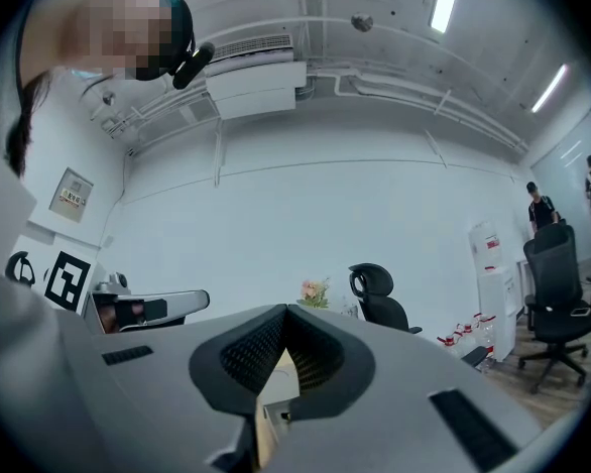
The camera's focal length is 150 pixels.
Input: Where along the depth axis is the spot at pixel [418, 165], counting from the camera? Use m.
Output: 1.32 m
Input: What depth does the camera see the spot at pixel [216, 254] at? Use m.
Output: 1.14 m
Input: Where along the depth axis is the spot at pixel [152, 197], counting from the camera? Use m.
Output: 1.36 m
Input: Give an estimate of the distance between the spot at pixel [398, 208] and the spot at pixel [418, 165]. Use m.
Output: 0.69 m
Input: what depth is the spot at pixel [398, 208] at
Use m.
Output: 1.19 m
Input: the depth at the spot at pixel [186, 231]? Use m.
Output: 1.21 m
Input: Estimate the distance from the camera to the spot at pixel [304, 210]. Use m.
Output: 1.22 m
Input: Looking at this photo, what's the depth of the spot at pixel [189, 265]? Use m.
Output: 1.12 m
